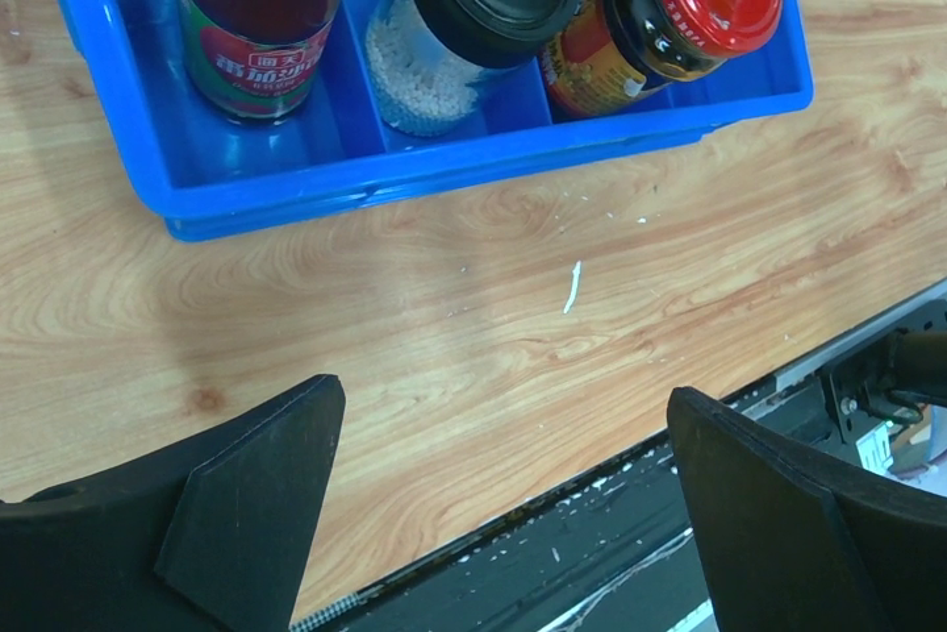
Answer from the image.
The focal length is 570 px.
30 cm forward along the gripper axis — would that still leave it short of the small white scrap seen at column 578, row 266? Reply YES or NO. NO
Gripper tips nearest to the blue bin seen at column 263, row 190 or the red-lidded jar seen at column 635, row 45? the blue bin
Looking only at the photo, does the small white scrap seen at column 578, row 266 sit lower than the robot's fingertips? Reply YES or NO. NO
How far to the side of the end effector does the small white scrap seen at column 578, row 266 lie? 4.3 cm right
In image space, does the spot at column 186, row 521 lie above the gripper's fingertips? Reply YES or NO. NO
